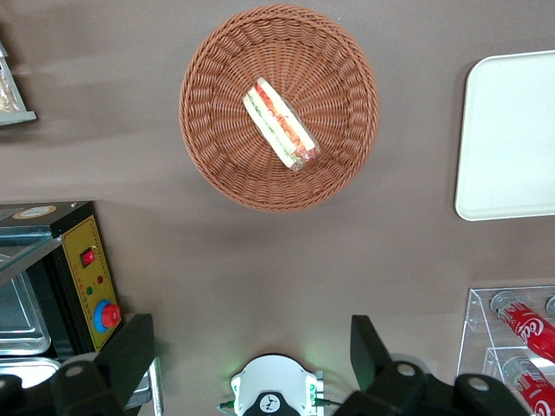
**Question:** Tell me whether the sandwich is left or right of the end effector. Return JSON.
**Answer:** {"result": "right"}

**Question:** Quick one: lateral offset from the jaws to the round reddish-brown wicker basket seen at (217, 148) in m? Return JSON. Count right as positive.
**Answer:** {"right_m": -0.088}

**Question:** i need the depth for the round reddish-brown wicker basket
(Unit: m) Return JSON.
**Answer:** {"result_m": 0.550}

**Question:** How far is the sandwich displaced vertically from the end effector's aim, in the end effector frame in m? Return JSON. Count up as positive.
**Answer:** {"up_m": 0.123}

